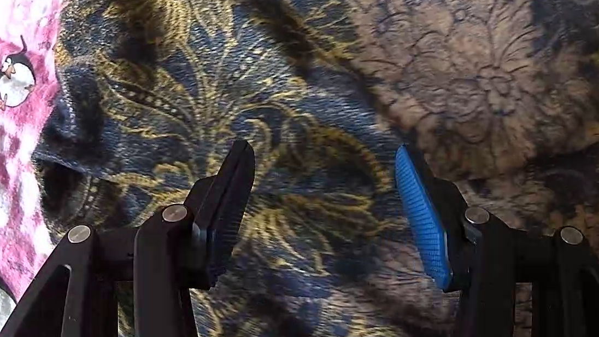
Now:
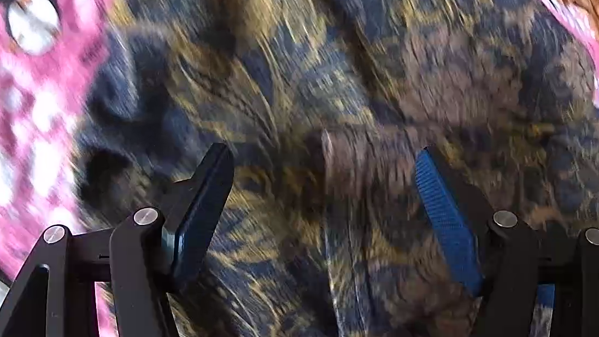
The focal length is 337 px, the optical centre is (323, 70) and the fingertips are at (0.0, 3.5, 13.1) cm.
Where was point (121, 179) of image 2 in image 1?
[78, 192]
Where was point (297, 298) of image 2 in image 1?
[246, 300]
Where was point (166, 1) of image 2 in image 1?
[89, 34]
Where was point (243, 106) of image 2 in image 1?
[167, 106]
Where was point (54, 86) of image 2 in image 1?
[31, 128]
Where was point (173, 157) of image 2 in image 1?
[104, 163]
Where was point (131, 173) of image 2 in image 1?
[85, 185]
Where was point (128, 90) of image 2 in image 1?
[70, 115]
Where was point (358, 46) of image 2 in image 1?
[282, 19]
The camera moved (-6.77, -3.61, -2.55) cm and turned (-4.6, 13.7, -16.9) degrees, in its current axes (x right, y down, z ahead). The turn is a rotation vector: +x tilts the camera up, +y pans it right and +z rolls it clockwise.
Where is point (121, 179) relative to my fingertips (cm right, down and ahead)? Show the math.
Match in image 1: (78, 192)
Lens distortion: too large to triangulate
Depth by eye ≈ 11.4 cm
Right of the camera ≈ -8.2 cm
Down from the camera ≈ 4.4 cm
From the fingertips = (right, down, depth) - fingertips = (-8.2, 4.4, 11.4) - (0.0, 3.5, 13.1) = (-8.2, 0.9, -1.7) cm
Would the fingertips close on that exact spot? no
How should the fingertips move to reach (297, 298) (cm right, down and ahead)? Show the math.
Match in image 1: (246, 300)
Lens distortion: too large to triangulate
Depth by eye ≈ 12.6 cm
Right of the camera ≈ -1.1 cm
Down from the camera ≈ 10.2 cm
From the fingertips = (right, down, depth) - fingertips = (-1.1, 10.2, 12.6) - (0.0, 3.5, 13.1) = (-1.1, 6.7, -0.5) cm
Would the fingertips close on that exact spot? no
